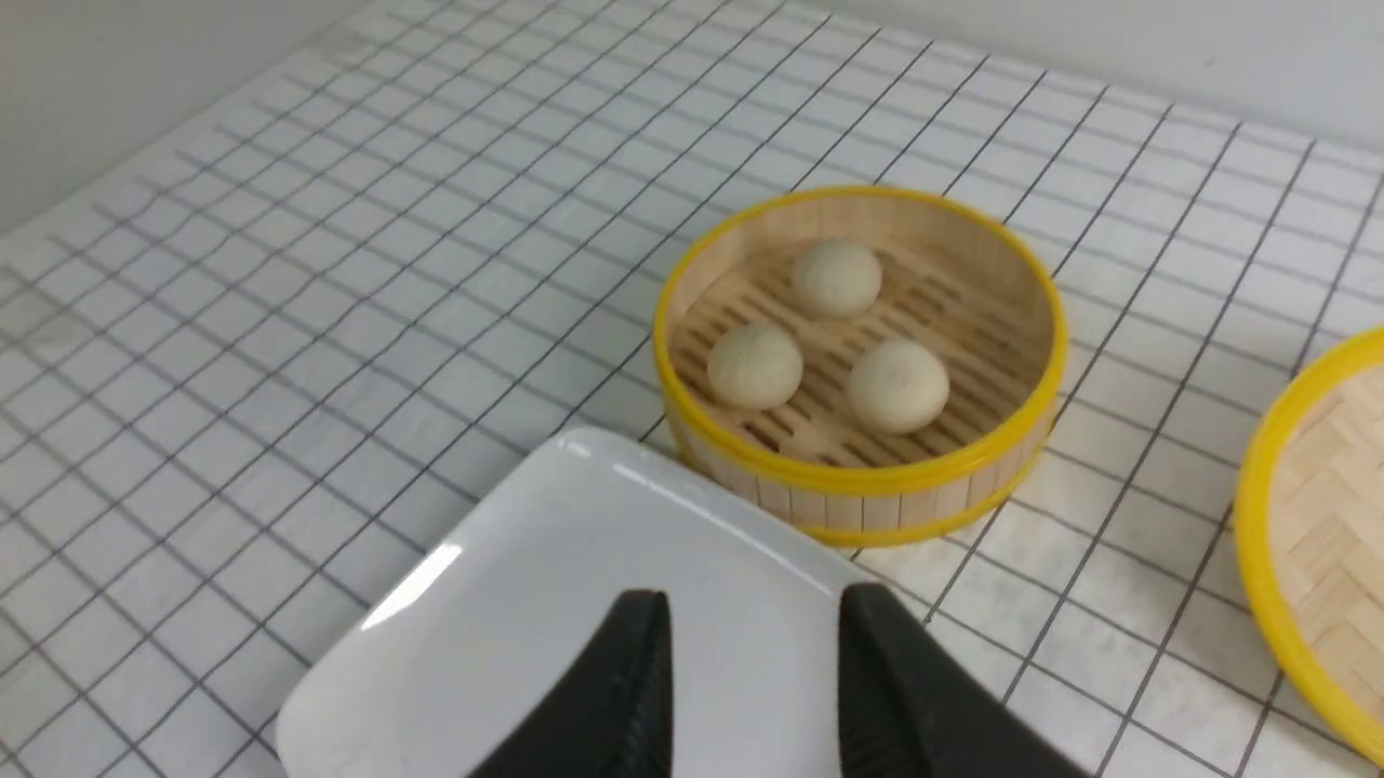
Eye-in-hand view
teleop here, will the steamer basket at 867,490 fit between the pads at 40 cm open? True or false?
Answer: True
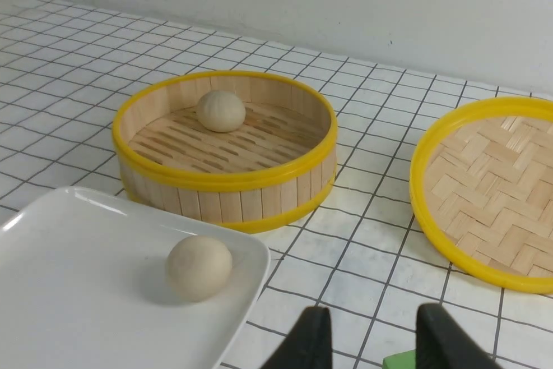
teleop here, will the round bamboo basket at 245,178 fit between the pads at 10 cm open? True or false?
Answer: False
